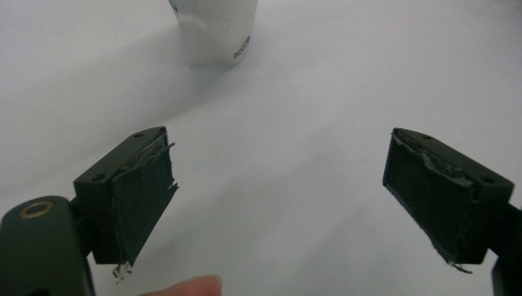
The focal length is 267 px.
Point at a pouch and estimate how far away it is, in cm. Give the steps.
Pixel: (216, 31)
Edge pixels: (180, 32), (251, 32)
Apparent span = 251 − 180 = 71 px
Real span ≈ 4.2 cm
Distance from the camera = focal length × real span / apparent span = 267 × 4.2 / 71 = 15.8 cm
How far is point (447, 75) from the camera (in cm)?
19.2
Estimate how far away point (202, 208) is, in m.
0.126
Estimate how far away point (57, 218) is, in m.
0.061
